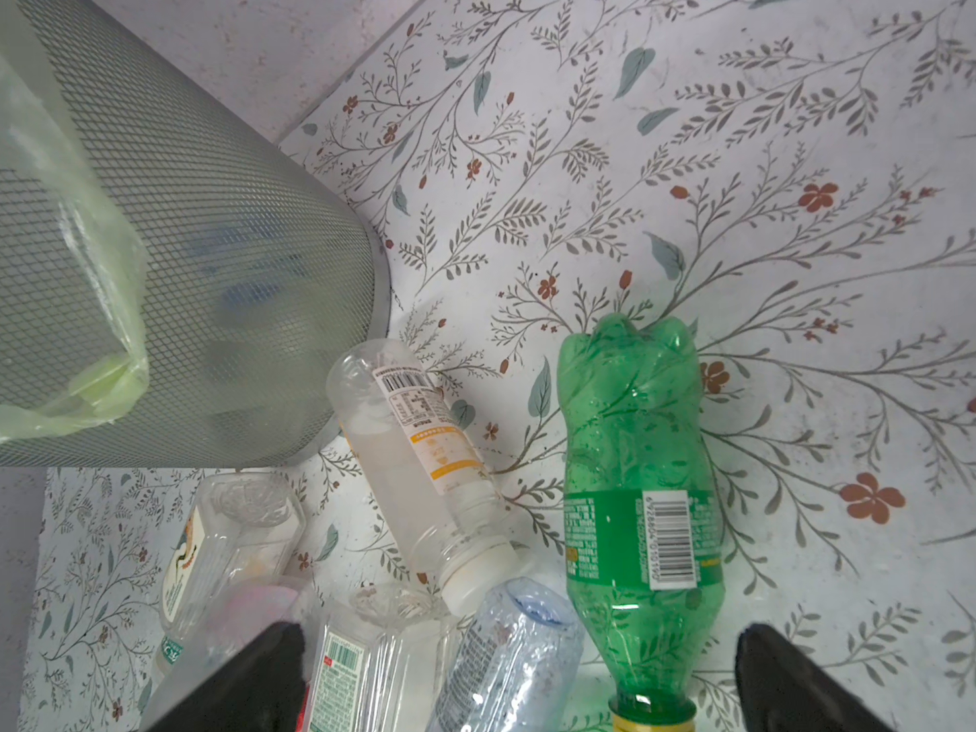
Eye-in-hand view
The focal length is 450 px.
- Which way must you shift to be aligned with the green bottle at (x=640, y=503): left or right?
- Right
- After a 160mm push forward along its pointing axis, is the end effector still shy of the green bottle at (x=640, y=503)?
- No
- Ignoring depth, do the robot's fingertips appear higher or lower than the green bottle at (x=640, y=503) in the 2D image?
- Lower
